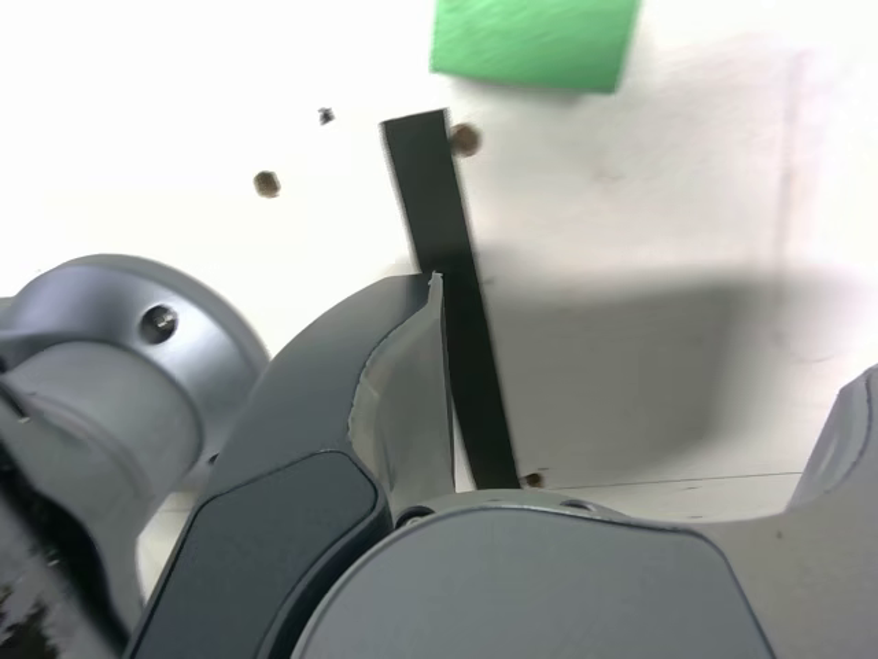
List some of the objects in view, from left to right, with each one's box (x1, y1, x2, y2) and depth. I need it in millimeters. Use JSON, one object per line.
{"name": "black flat strip", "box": [383, 111, 519, 489], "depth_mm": 160}
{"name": "green block", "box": [431, 0, 639, 92], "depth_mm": 106}

